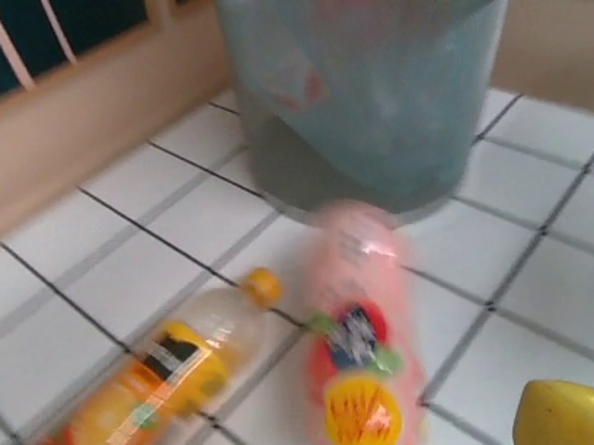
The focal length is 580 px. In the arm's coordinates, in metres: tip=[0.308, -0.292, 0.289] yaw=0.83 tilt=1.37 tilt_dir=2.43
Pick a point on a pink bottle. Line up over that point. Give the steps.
Pink bottle: pixel (366, 377)
Going straight down, the gripper lands: below the image
Error right in the image ~ 0.053 m
Error up in the image ~ 0.136 m
Image right, in the arm's axes = (cos(yaw), sin(yaw)) = (cos(0.83), sin(0.83)) = (0.675, 0.738)
Image up, in the arm's axes = (-sin(yaw), cos(yaw)) = (-0.738, 0.675)
Move = error right * image right + error up * image up = 0.053 * (0.675, 0.738) + 0.136 * (-0.738, 0.675) = (-0.065, 0.131) m
Goal = tip + move = (0.308, -0.292) + (-0.065, 0.131) = (0.243, -0.161) m
Length of the move = sqrt((-0.065)**2 + 0.131**2) = 0.146 m
Lined up before the move (within 0.02 m)? 0.146 >= 0.02, so no
